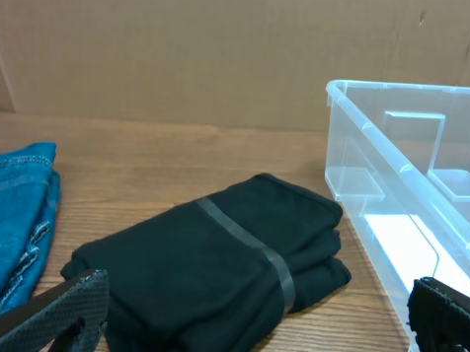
tcp to the blue fabric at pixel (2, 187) along the approach axis, how far
Reply in plain English.
Answer: It's 0.215 m.
In which lateral direction, left or right, does the blue fabric sit relative to the gripper? Reply in plain English.
Answer: left
